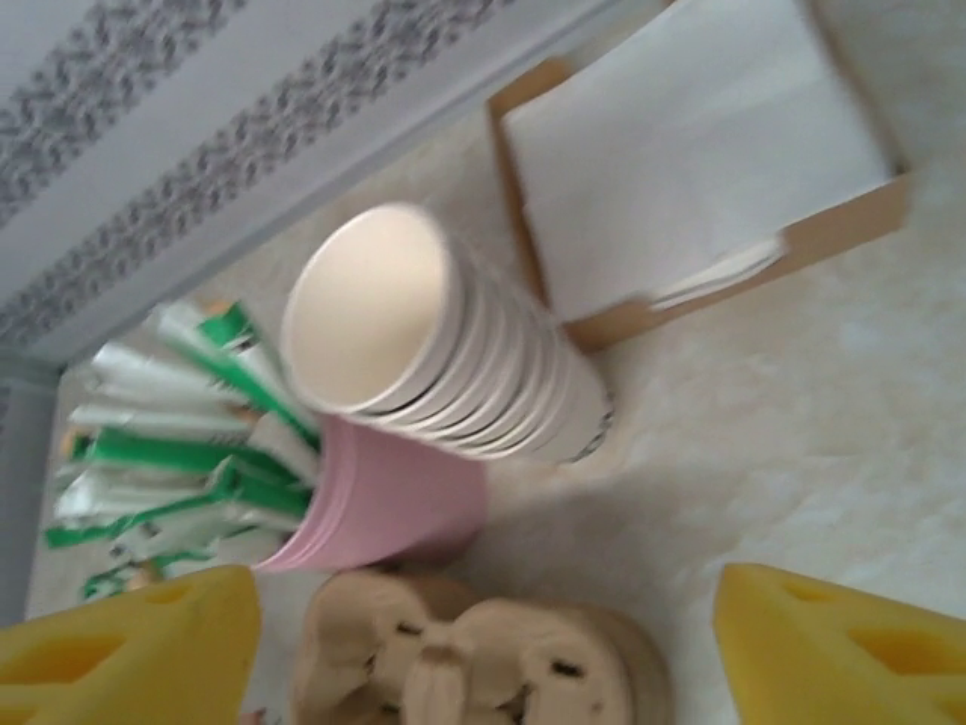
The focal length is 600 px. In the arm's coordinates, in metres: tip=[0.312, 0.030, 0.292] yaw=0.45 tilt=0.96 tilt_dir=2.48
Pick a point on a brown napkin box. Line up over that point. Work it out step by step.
Brown napkin box: at (695, 151)
Spot straight below the gripper: (766, 596)
Offset right in the picture ≈ 0.010 m (measured in the arm's xy plane; from this camera angle, the point appears left of the landing spot)
Offset up in the picture ≈ 0.255 m
Picture right, in the arm's axes = (cos(yaw), sin(yaw)) = (cos(0.45), sin(0.45)) = (0.900, 0.435)
Picture up, in the arm's axes = (-sin(yaw), cos(yaw)) = (-0.435, 0.900)
Move = offset right · picture right + offset up · picture up = 0.010 · (0.900, 0.435) + 0.255 · (-0.435, 0.900) = (-0.102, 0.234) m
Target = tip + move = (0.312, 0.030) + (-0.102, 0.234) = (0.210, 0.264) m
Length of the move = √((-0.102)² + 0.234²) = 0.255 m
Lined up before moving (within 0.02 m)? 0.255 ≥ 0.02, so no
